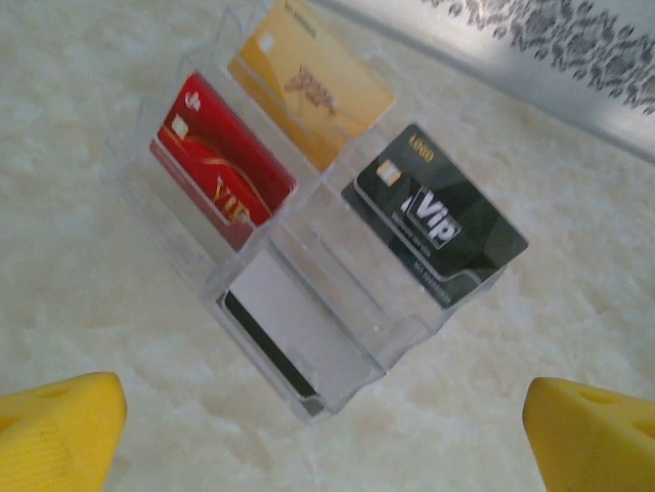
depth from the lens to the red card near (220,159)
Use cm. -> 21.9
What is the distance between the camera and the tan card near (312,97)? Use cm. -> 21.7
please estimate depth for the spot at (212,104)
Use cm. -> 21.2
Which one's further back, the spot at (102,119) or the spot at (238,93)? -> spot at (102,119)
